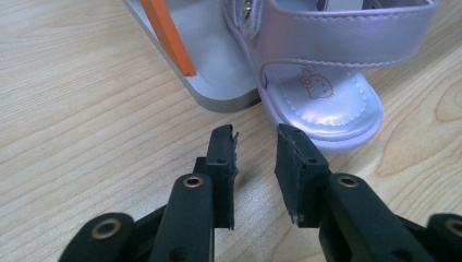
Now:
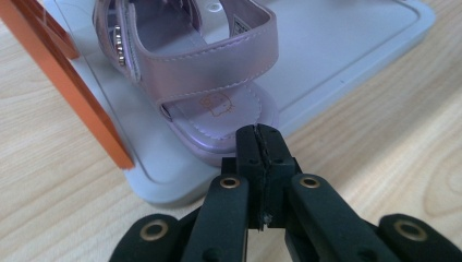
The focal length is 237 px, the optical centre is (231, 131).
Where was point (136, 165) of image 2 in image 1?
[195, 72]
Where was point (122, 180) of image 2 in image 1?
[179, 89]
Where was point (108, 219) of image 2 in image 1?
[169, 116]
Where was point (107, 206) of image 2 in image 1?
[167, 107]
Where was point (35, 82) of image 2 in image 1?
[89, 15]
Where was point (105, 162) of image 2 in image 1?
[162, 75]
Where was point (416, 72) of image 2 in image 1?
[429, 24]
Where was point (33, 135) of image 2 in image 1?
[94, 55]
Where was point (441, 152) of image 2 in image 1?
[448, 80]
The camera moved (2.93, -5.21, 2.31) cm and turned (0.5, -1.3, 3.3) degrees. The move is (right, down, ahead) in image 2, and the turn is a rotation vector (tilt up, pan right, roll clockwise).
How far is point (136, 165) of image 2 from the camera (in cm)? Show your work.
In image 1: (195, 72)
Lens distortion: small
With the camera's turn undone = (195, 72) rotated by (-0.5, 1.3, -3.3) degrees = (197, 76)
Shift in y = 76 - 165 = -89 px
Pixels from centre = 76 - 131 = -55 px
Depth = (focal length · move down - pixels from centre · move ahead) / shift = (237 · (-5.21) - (-55) · 2.31) / (-89) = (-1234.77 - (-127.05)) / (-89) = -1107.72 / (-89) = 12.4 cm
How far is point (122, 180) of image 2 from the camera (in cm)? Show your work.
In image 1: (179, 89)
Lens distortion: small
With the camera's turn undone = (179, 89) rotated by (-0.5, 1.3, -3.3) degrees = (182, 94)
Shift in y = 94 - 180 = -86 px
Pixels from centre = 94 - 131 = -37 px
Depth = (focal length · move down - pixels from centre · move ahead) / shift = (237 · (-5.21) - (-37) · 2.31) / (-86) = (-1234.77 - (-85.47)) / (-86) = -1149.3 / (-86) = 13.4 cm
